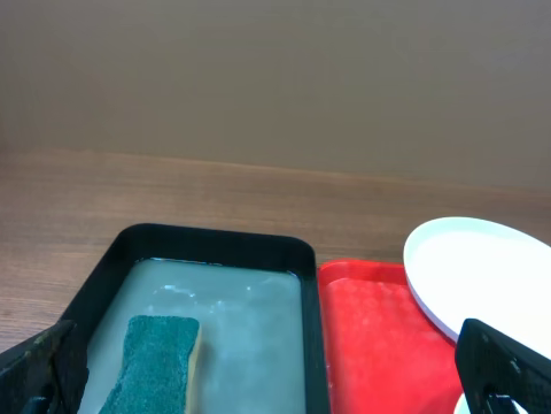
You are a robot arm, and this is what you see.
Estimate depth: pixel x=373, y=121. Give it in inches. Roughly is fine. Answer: Somewhere near 23 inches.
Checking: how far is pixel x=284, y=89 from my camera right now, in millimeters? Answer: Somewhere near 562 millimeters.
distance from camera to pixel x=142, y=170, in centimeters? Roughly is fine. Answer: Pixel x=142, y=170 sits about 58 centimeters away.
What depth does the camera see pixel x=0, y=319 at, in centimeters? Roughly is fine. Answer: Depth: 30 centimeters.
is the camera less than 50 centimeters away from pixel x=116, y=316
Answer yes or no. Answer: Yes.
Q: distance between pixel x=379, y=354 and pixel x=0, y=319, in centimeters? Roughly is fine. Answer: Best guess: 32 centimeters.
